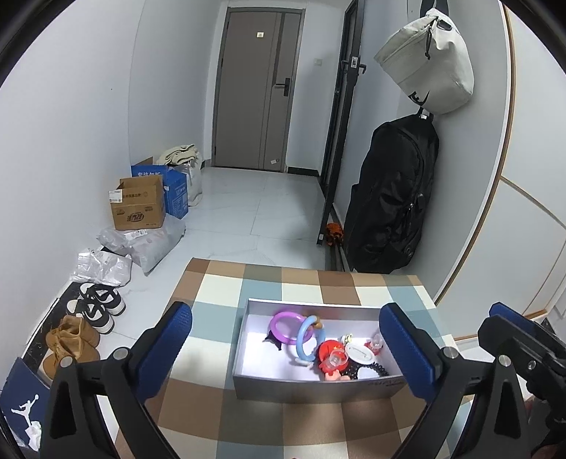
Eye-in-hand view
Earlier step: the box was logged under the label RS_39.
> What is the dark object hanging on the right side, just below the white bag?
It is a black backpack.
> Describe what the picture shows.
A black two-fingered gripper with blue pads is held over a checked surface with an open box of small items, in a white hallway leading to a closed door.
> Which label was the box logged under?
The box was logged under the label RS_39.
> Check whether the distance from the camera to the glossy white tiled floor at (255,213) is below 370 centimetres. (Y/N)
Y.
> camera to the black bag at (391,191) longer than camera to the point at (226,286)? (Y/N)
Y.
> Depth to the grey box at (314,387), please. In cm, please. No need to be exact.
16
